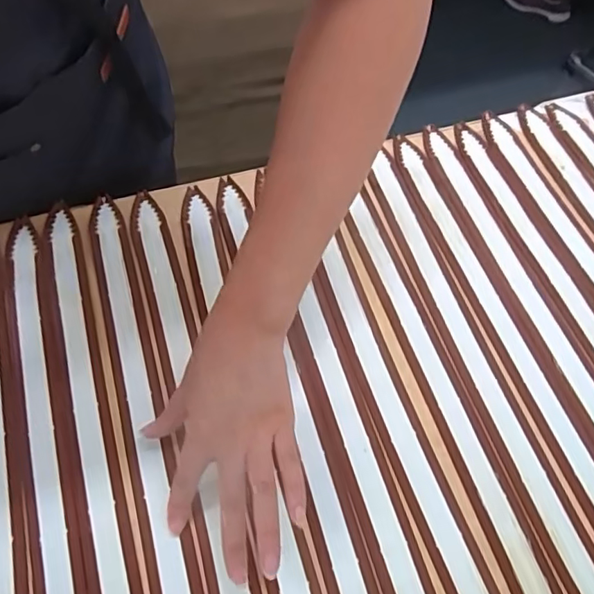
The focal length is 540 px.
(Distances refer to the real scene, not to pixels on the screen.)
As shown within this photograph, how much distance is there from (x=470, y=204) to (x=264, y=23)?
2.671 ft

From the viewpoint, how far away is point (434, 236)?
525mm

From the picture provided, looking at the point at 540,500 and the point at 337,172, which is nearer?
the point at 337,172

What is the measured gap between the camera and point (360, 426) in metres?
0.436

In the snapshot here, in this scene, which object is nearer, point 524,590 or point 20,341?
point 524,590

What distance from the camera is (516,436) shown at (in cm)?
43.6

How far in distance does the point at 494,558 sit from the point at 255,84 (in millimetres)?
1033

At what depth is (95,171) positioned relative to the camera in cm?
54.0

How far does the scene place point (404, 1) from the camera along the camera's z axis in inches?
12.00

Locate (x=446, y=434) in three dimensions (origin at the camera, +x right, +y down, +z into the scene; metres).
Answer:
(0.121, 0.111, 0.436)

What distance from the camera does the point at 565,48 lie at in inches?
68.24

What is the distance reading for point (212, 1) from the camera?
1113 millimetres

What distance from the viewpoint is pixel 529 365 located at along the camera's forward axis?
46.7 cm

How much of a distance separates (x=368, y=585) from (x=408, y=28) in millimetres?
368

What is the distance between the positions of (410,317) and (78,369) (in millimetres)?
290

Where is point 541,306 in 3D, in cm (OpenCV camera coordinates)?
(22.2, 0.8, 49.4)

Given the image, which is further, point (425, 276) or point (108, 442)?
point (425, 276)

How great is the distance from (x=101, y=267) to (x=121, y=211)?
0.063 m

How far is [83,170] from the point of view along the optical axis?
53.0 cm

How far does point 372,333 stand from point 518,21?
1.809 metres

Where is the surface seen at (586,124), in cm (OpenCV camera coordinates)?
(31.8, -19.0, 60.0)

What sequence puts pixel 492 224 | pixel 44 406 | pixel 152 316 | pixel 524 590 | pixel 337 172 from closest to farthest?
pixel 337 172 < pixel 524 590 < pixel 44 406 < pixel 152 316 < pixel 492 224

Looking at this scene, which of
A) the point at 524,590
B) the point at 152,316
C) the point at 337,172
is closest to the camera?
the point at 337,172
